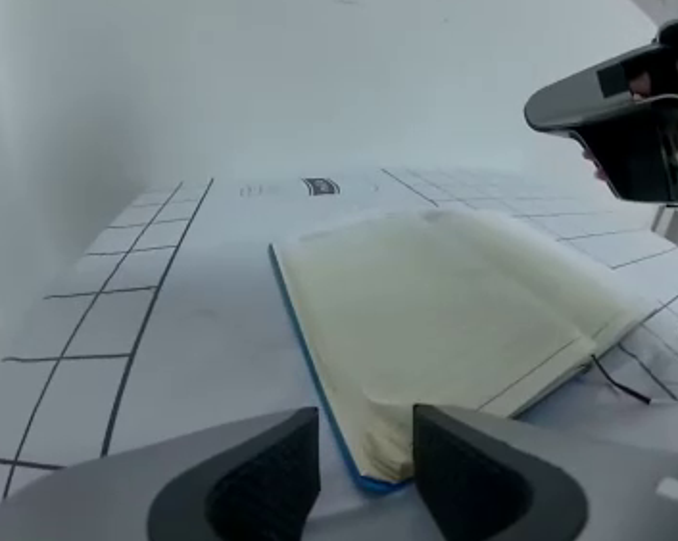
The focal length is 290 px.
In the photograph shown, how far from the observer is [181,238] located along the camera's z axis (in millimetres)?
263

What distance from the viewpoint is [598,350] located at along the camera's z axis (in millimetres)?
134

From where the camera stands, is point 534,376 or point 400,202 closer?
point 534,376

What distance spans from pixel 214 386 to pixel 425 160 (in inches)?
21.44

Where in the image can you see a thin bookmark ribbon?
(640, 396)

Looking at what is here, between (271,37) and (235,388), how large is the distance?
0.477 metres

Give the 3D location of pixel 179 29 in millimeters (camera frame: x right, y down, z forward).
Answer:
(-242, -350, 330)

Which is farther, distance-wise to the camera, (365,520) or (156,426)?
(156,426)

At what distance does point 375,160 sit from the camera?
51.7cm

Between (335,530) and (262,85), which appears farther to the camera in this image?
(262,85)

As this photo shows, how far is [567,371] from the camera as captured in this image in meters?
0.125

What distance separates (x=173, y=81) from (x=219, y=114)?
8.8 centimetres

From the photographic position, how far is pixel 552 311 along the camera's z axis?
165mm

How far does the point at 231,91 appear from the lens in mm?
400

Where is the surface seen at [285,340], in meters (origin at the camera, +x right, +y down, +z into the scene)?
(-0.030, 0.039, 0.160)

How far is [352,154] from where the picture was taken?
1.655ft

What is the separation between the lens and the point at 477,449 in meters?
0.068

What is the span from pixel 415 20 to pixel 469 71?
0.480 feet
